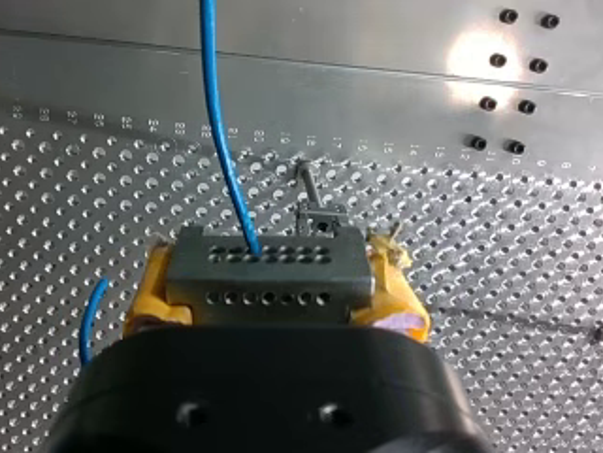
**Work out how far the clip post at (313, 202) is from pixel (407, 76). Roughly is fine.**
5 inches.

**What is the distance between the camera and the grey connector at (266, 270)? Roughly is fine.**
5 inches.

**Estimate the camera's range to the clip post at (313, 202). Roughly is fine.**
14 inches.

**Which is the far one, pixel (155, 397) or pixel (81, 180)?**
Pixel (81, 180).

**How much distance separates the camera from pixel (436, 176)? Roughly is fine.**
18 inches.

**closer to camera: pixel (545, 336) or pixel (407, 76)?**
Pixel (407, 76).

**Tell me the distance from the camera to pixel (42, 246). Roughly is fine.**
18 inches.

**distance camera pixel (590, 297)
Roughly is fine.**
20 inches.

